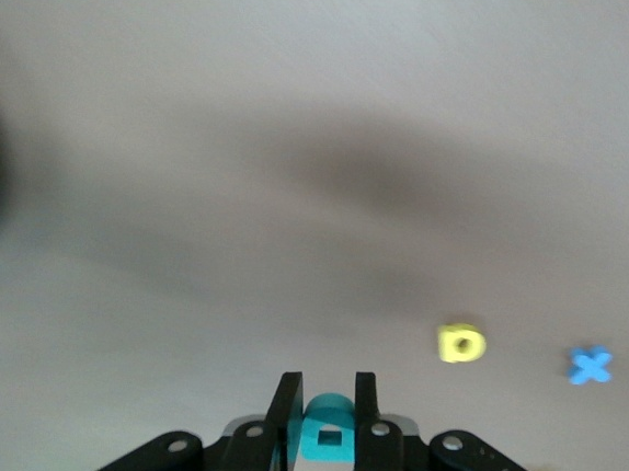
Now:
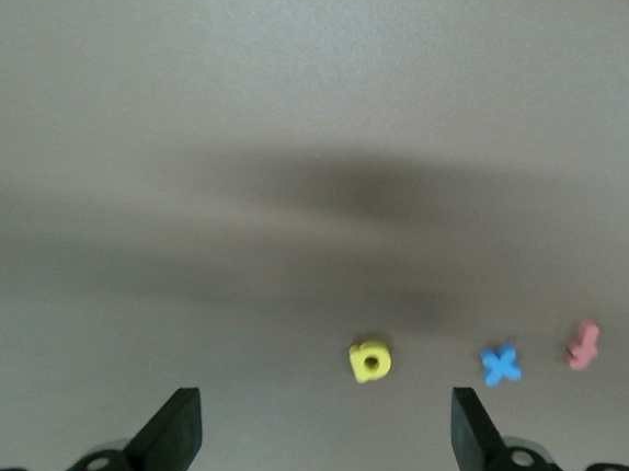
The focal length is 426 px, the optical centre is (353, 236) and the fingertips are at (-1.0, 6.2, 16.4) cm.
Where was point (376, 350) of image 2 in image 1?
[470, 333]
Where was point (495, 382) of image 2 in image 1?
[582, 382]
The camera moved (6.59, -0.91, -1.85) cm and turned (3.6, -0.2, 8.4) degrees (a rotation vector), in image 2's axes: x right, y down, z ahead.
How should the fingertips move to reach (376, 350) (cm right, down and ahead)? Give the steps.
Same point in image 1: (470, 333)
Lens distortion: small
With the camera's turn undone = (470, 333) rotated by (-3.6, 0.2, -8.4) degrees = (488, 343)
Shift in x = 488 - 376 = 112 px
Pixels from centre = 488 - 353 = 135 px
Depth = (focal length * move right - pixels from centre * move ahead) / shift = (426 * 6.59 - 135 * (-1.85)) / 112 = (2807.34 - (-249.75)) / 112 = 3057.09 / 112 = 27.3 cm
Right of the camera = (x - centre x) * depth / focal length = (376 - 353) * 27.3 / 426 = 1.5 cm
Down from the camera = (y - centre y) * depth / focal length = (350 - 236) * 27.3 / 426 = 7.3 cm
Offset = (right, down, depth) - fingertips = (1.5, 7.3, 27.3) - (-1.0, 6.2, 16.4) = (2.5, 1.1, 10.9) cm
Would the fingertips close on that exact spot? no
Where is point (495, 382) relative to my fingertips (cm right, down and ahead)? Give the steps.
Same point in image 1: (582, 382)
Lens distortion: small
With the camera's turn undone = (582, 382) rotated by (-3.6, 0.2, -8.4) degrees = (610, 376)
Shift in x = 610 - 495 = 115 px
Pixels from centre = 610 - 353 = 257 px
Depth = (focal length * move right - pixels from centre * move ahead) / shift = (426 * 6.59 - 257 * (-1.85)) / 115 = (2807.34 - (-475.45)) / 115 = 3282.79 / 115 = 28.5 cm
Right of the camera ≈ 9.6 cm
Down from the camera ≈ 9.9 cm
Offset = (right, down, depth) - fingertips = (9.6, 9.9, 28.5) - (-1.0, 6.2, 16.4) = (10.6, 3.7, 12.1) cm
Would the fingertips close on that exact spot? no
